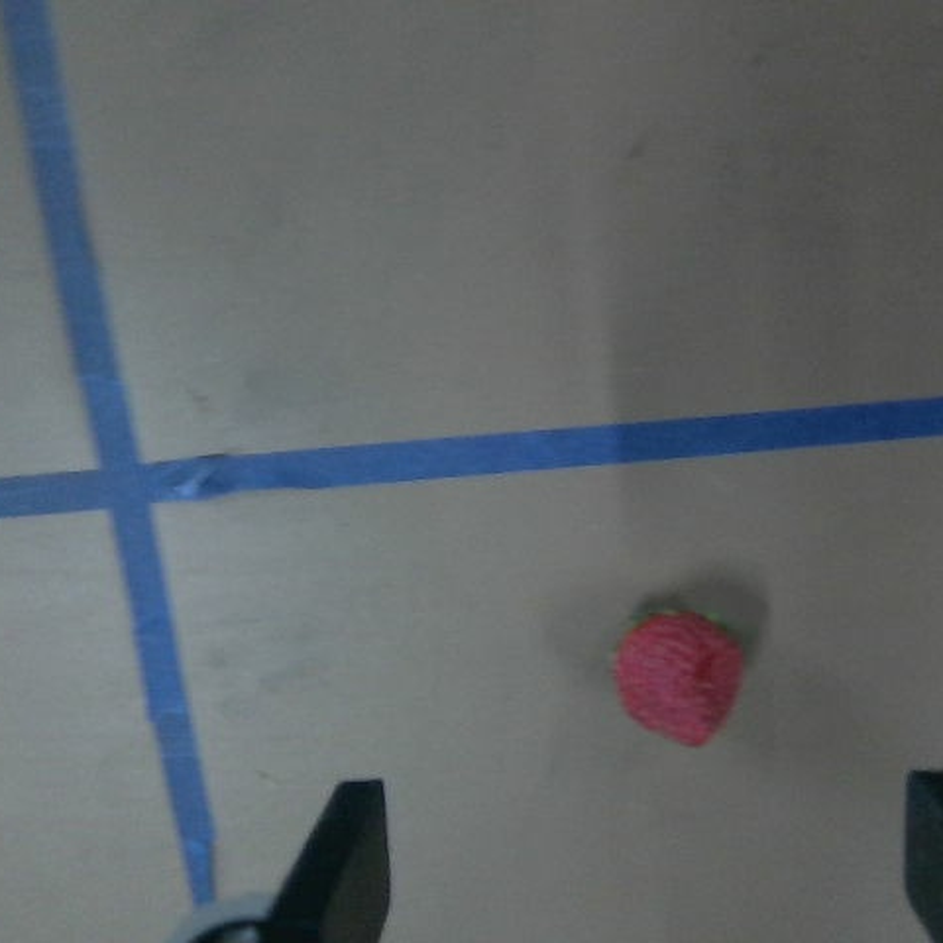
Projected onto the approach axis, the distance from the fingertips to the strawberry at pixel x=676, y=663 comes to 5.1 cm.
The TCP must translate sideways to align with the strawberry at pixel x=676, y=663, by 1.1 cm to the right.
